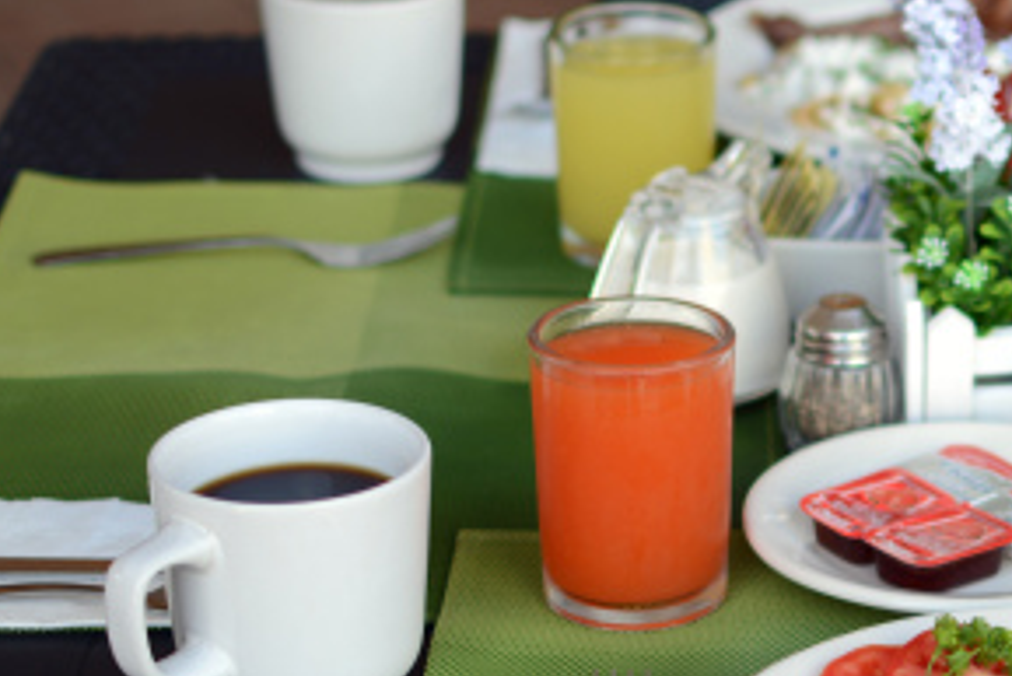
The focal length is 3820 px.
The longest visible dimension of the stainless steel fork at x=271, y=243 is 0.18 meters.
